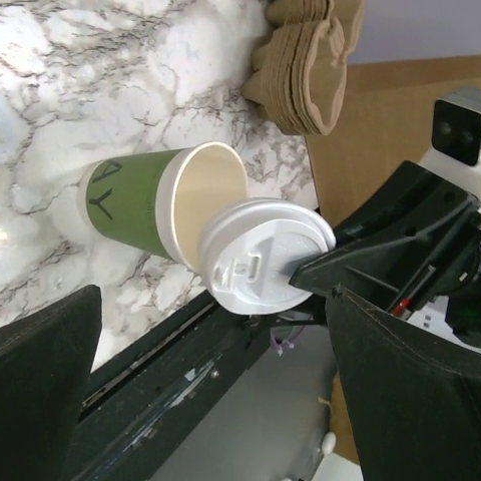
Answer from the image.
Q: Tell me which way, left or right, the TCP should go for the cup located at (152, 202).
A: Left.
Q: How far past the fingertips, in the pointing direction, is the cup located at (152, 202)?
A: Roughly 9.2 centimetres.
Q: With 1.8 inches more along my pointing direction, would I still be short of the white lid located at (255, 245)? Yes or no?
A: Yes.
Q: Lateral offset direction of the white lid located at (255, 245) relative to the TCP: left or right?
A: Right.
